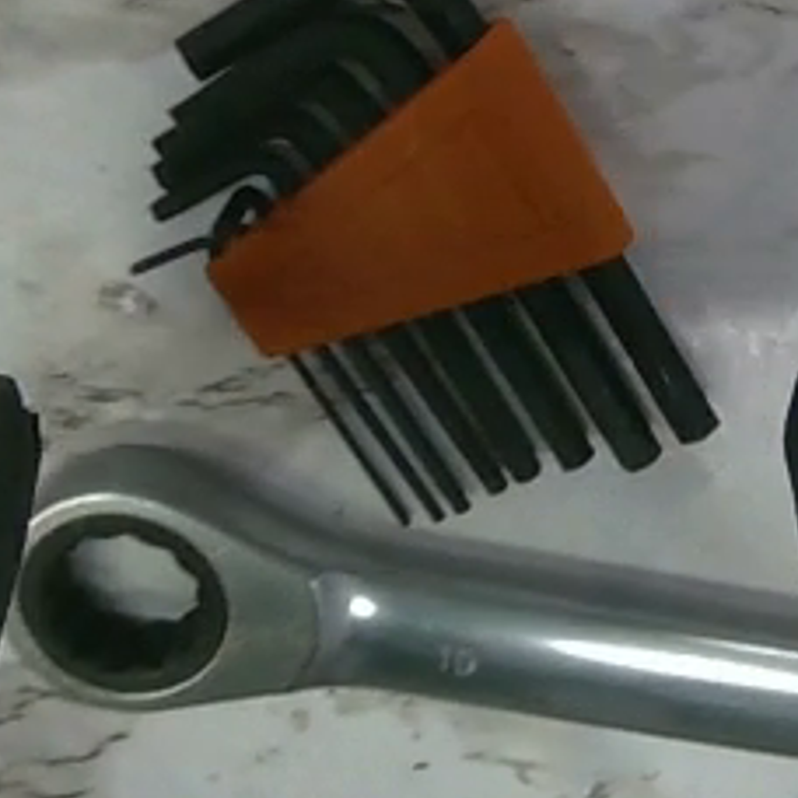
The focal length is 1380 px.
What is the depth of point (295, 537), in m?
0.191
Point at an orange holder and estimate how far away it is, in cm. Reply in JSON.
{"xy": [400, 208], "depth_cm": 16.6}
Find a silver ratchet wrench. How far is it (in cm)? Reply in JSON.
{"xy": [456, 635], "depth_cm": 19.3}
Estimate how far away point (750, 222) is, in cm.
17.5
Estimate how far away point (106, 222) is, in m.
0.178
